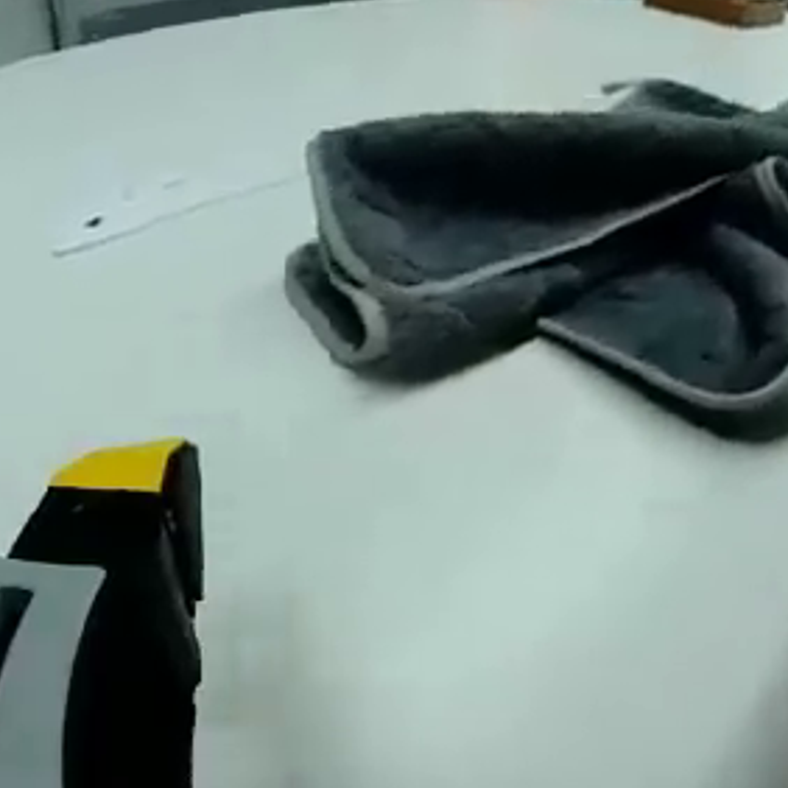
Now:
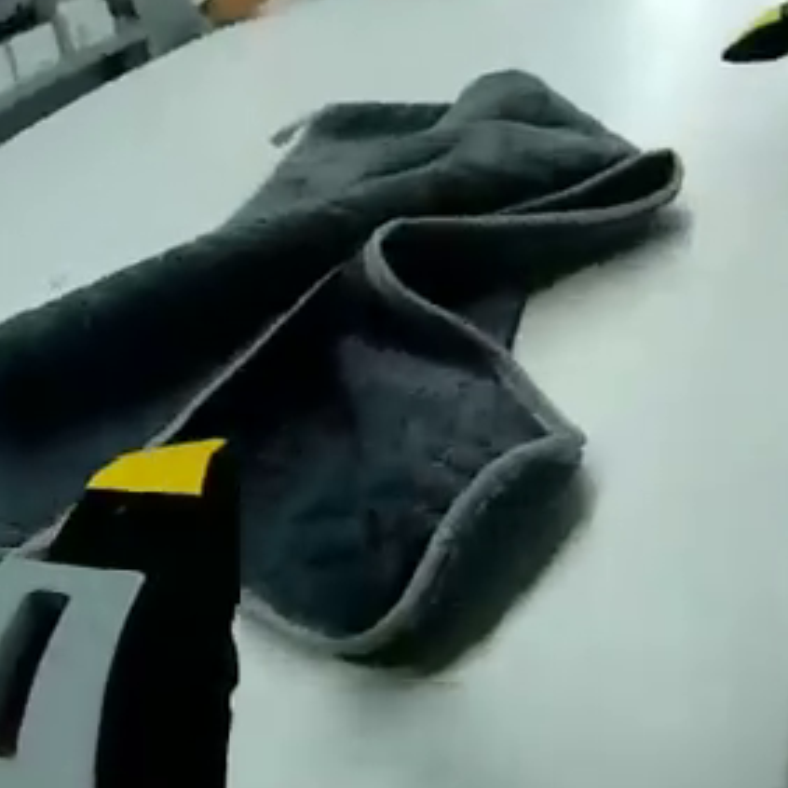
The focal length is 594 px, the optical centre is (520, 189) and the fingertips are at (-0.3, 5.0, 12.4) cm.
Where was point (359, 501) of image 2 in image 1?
[727, 327]
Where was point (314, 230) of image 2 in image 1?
[728, 144]
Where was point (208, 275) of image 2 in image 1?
[624, 143]
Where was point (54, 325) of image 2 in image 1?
[485, 132]
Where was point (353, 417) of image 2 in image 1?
[725, 273]
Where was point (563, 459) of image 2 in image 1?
out of view
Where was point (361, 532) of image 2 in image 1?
[729, 343]
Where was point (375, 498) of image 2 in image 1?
[748, 324]
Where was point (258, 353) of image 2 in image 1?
[662, 211]
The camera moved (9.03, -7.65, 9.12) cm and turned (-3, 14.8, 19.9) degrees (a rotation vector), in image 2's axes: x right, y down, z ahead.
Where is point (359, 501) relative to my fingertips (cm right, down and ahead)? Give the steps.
Same point in image 1: (727, 327)
Lens distortion: too large to triangulate
Depth by eye ≈ 16.4 cm
Right of the camera ≈ -5.1 cm
Down from the camera ≈ 9.9 cm
From the fingertips = (right, down, depth) - fingertips = (-5.1, 9.9, 16.4) - (-0.3, 5.0, 12.4) = (-4.8, 4.9, 4.0) cm
Would the fingertips close on that exact spot? no
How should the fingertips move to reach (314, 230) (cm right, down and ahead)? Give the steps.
Same point in image 1: (728, 144)
Lens distortion: too large to triangulate
Depth by eye ≈ 21.4 cm
Right of the camera ≈ -7.8 cm
Down from the camera ≈ 1.6 cm
From the fingertips = (right, down, depth) - fingertips = (-7.8, 1.6, 21.4) - (-0.3, 5.0, 12.4) = (-7.5, -3.4, 9.0) cm
Would the fingertips close on that exact spot? no
